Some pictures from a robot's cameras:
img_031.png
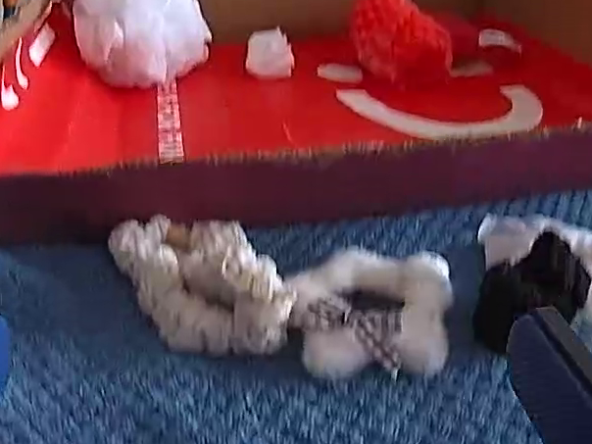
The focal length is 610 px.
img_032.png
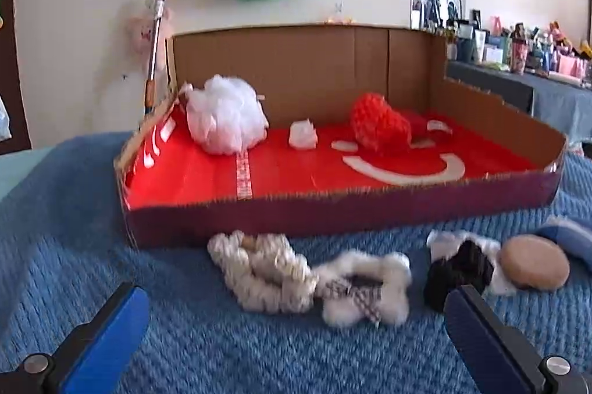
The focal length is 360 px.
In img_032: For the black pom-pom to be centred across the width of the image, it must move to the left.
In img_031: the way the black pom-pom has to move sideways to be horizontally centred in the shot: left.
